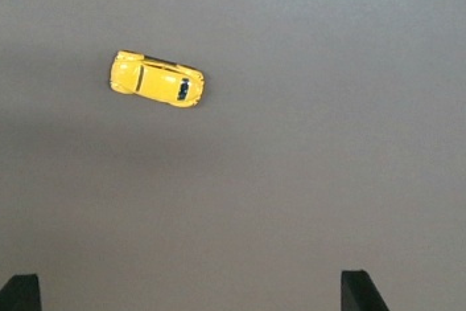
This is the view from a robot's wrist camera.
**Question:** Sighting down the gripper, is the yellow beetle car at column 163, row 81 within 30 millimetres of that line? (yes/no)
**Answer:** no

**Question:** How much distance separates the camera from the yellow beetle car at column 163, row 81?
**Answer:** Depth: 556 millimetres.

